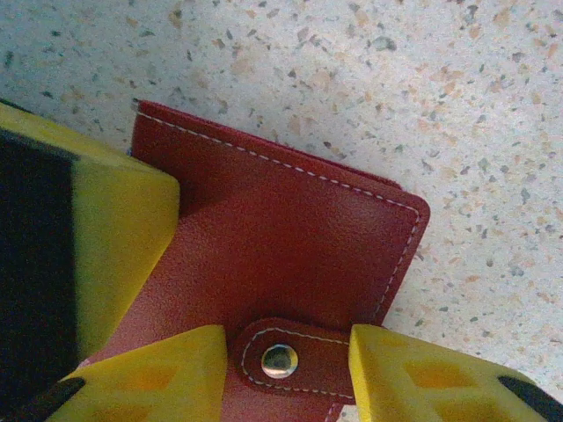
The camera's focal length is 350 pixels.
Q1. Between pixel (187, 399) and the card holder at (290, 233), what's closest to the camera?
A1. Pixel (187, 399).

